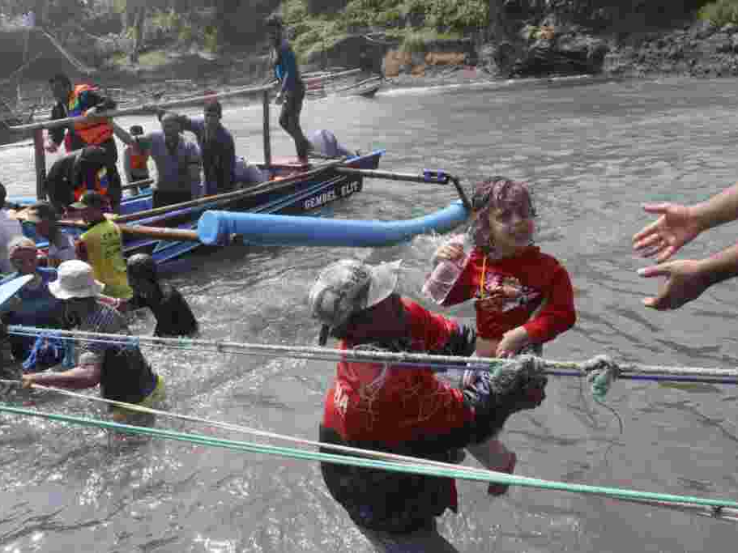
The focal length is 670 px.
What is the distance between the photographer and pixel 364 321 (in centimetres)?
248

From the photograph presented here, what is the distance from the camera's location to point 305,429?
5.24 m

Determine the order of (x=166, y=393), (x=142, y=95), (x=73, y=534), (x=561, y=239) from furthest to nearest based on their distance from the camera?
(x=142, y=95), (x=561, y=239), (x=166, y=393), (x=73, y=534)

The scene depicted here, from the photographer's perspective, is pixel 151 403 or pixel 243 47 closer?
pixel 151 403

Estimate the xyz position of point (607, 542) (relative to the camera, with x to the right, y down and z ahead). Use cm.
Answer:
(136, 152, 379)

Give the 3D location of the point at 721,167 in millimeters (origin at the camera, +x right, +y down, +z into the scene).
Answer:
(6390, -1983, 12083)

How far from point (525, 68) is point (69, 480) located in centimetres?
3359

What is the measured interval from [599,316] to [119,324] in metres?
4.56

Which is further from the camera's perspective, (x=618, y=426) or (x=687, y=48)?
(x=687, y=48)

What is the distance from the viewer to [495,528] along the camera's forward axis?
3.99 meters

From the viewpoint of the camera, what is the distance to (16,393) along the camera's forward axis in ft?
19.8

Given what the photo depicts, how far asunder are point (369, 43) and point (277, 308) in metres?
40.1

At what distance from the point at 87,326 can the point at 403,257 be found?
16.9 ft

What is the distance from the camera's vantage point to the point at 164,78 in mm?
52870

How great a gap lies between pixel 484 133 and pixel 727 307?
1365cm

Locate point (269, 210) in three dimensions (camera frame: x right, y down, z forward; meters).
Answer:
(-1.44, -0.96, 9.66)

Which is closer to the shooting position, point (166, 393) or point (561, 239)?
point (166, 393)

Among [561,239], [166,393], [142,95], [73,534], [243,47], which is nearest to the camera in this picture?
[73,534]

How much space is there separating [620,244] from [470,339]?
245 inches

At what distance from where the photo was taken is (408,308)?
9.76 feet

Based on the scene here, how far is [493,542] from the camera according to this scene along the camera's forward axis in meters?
3.89

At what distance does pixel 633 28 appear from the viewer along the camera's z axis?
105ft

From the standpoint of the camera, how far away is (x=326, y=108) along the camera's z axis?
3071cm
